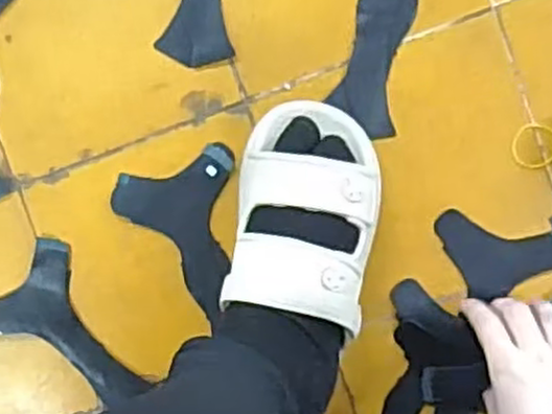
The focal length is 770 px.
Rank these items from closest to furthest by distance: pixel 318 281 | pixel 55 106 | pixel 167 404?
pixel 167 404, pixel 318 281, pixel 55 106

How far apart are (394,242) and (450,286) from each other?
0.179ft

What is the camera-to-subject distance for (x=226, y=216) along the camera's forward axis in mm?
616

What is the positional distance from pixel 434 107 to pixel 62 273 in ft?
1.051

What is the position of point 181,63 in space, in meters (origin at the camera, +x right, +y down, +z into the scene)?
(-0.075, -0.112, 0.610)

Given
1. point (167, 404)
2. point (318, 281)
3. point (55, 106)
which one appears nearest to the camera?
point (167, 404)

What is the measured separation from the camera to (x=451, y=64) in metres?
0.616

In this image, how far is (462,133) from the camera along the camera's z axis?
0.620m

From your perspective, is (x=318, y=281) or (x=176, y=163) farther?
(x=176, y=163)

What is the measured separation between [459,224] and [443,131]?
73 millimetres

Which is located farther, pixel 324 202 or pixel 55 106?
pixel 55 106

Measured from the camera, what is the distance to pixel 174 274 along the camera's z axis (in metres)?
0.616

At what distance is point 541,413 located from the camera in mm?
528

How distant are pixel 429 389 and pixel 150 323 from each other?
0.227 metres

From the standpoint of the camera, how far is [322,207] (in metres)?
0.551

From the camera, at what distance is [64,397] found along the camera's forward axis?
61.8 centimetres

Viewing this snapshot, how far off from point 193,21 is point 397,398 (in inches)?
13.34

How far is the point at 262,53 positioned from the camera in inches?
24.12

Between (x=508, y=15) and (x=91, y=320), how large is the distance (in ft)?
1.304

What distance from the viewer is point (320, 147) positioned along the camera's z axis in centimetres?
57.3

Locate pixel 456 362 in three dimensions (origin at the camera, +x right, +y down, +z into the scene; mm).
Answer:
(139, 122, 620)

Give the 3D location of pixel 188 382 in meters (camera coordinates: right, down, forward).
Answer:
(-0.048, 0.095, 0.414)

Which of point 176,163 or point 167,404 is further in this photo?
point 176,163
